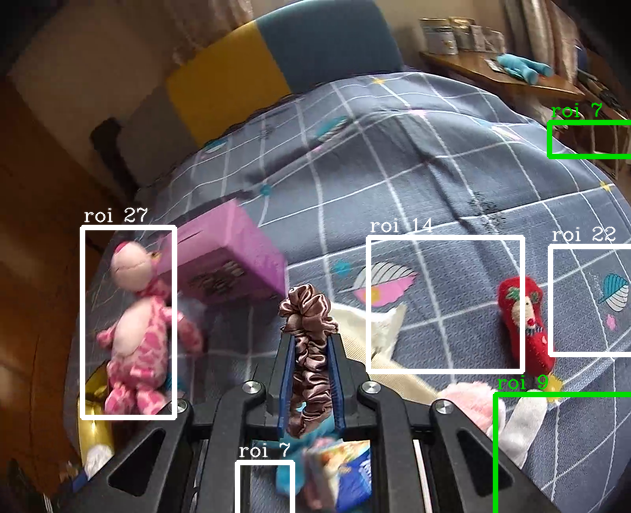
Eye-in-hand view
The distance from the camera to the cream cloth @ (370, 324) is 20.4 cm.
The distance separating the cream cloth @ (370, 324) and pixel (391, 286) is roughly 5.5 cm.
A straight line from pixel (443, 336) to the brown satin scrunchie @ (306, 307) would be 14.9 cm long.
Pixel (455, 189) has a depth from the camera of 25.1 cm.
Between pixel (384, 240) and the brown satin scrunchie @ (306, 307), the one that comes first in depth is the brown satin scrunchie @ (306, 307).
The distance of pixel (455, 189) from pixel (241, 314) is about 31.5 cm.
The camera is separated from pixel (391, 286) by 23.8 cm.
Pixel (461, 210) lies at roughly 23.8 cm from the camera.
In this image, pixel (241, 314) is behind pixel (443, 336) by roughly 9.9 cm.
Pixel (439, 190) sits 26.2 cm from the camera.
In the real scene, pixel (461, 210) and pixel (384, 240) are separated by 10.4 cm, point to point.
